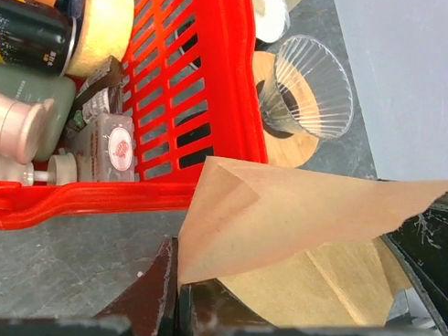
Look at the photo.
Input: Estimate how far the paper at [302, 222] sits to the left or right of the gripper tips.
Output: 1.6 inches to the right
